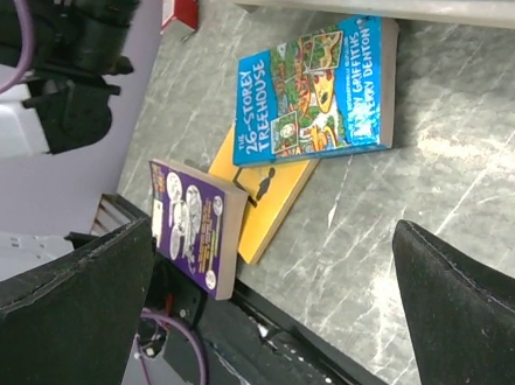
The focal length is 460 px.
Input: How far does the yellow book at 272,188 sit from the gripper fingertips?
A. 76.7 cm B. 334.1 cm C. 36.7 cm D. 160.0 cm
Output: C
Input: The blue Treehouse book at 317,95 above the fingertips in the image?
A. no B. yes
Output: B
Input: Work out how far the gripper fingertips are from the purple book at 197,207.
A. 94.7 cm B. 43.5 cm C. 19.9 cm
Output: B
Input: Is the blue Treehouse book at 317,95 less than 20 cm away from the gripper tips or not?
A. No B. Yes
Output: A
